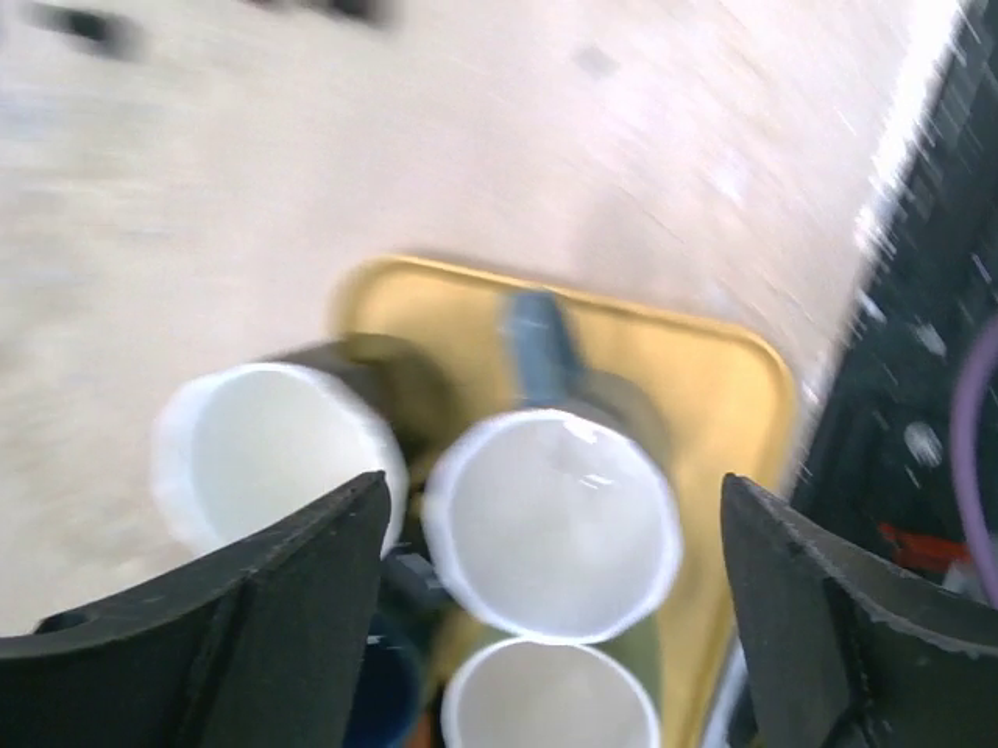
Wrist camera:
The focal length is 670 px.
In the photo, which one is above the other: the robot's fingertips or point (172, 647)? The robot's fingertips.
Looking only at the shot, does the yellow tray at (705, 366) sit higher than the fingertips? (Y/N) Y.
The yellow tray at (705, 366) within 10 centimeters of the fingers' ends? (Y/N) N.
